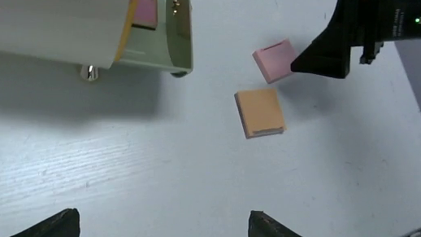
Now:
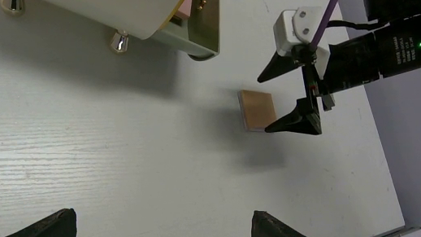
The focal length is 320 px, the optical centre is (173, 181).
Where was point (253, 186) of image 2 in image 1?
[258, 199]
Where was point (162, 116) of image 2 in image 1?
[147, 139]
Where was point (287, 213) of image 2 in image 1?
[302, 222]
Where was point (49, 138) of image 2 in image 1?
[26, 188]
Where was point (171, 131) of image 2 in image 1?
[158, 155]
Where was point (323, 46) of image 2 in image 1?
moved
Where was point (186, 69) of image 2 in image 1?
[171, 81]
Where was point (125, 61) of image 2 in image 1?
[100, 89]
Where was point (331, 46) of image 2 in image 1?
moved
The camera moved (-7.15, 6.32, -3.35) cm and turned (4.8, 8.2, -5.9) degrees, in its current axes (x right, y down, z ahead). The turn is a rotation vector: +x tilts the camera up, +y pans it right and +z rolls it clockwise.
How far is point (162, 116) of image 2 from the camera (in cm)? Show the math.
In image 1: (147, 139)
Lens distortion: small
Corrected for the turn = (147, 139) rotated by (-4.8, -8.2, 5.9) degrees = (104, 161)
Disparity in x = 104 - 162 = -58 px
Pixels from centre = 104 - 173 = -69 px
Depth = (focal length * move right - pixels from centre * move ahead) / disparity = (320 * (-7.15) - (-69) * (-3.35)) / (-58) = (-2288 - 231.15) / (-58) = -2519.15 / (-58) = 43.4 cm
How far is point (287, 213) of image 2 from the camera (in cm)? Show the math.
In image 1: (302, 222)
Lens distortion: small
Corrected for the turn = (302, 222) rotated by (-4.8, -8.2, 5.9) degrees = (247, 258)
Disparity in y = 258 - 213 = 45 px
Pixels from centre = 258 - 181 = 77 px
Depth = (focal length * move down - pixels from centre * move ahead) / disparity = (320 * 6.32 - 77 * (-3.35)) / 45 = (2022.4 - (-257.95)) / 45 = 2280.35 / 45 = 50.7 cm
